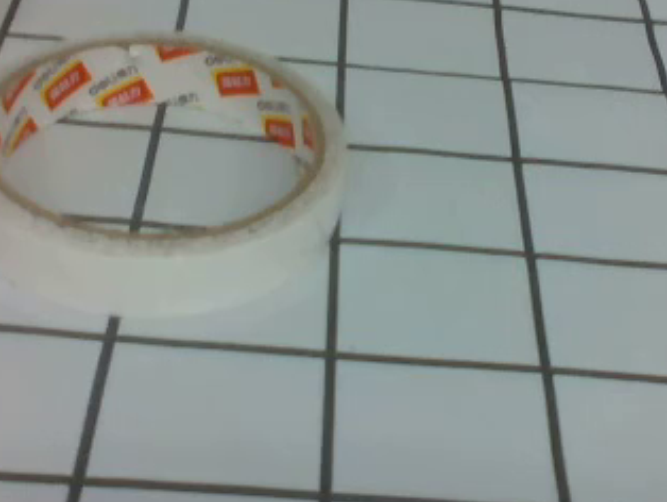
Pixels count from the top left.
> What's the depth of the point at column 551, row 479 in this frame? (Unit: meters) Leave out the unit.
0.262
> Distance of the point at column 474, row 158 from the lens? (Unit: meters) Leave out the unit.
0.349
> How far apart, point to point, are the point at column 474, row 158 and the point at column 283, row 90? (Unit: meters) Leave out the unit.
0.056
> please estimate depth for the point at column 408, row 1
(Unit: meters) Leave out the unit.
0.412
